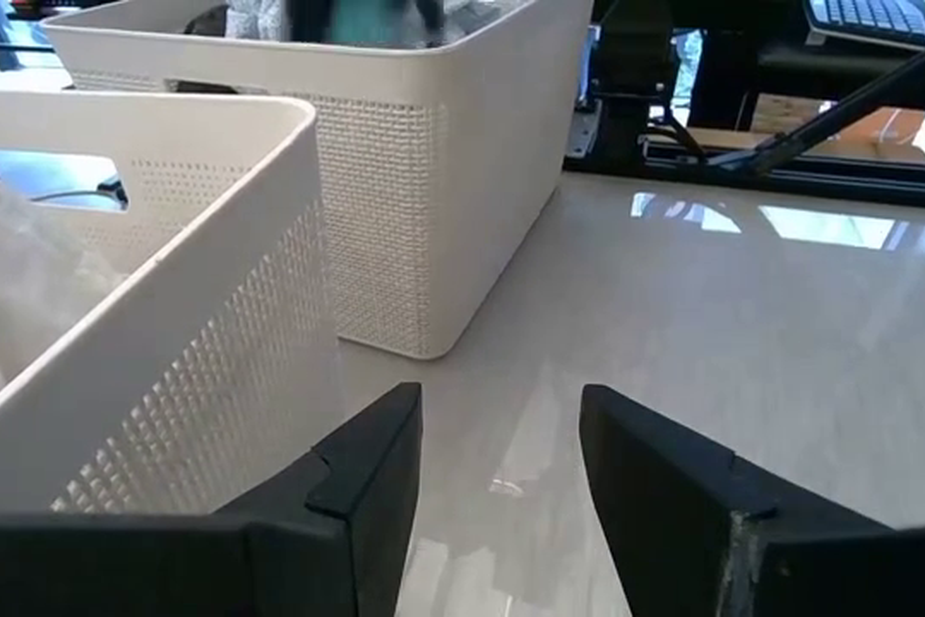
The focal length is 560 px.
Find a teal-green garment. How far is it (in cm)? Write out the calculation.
Pixel: (374, 31)
Endpoints: (331, 23), (398, 23)
Size in the image = 398 - 331 = 67 px
Physical size ~ 5.0 cm
Distance = focal length * physical size / size in the image = 560 * 5.0 / 67 = 41.8 cm
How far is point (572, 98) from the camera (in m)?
0.55
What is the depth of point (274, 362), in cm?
18.9
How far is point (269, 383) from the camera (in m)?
0.19
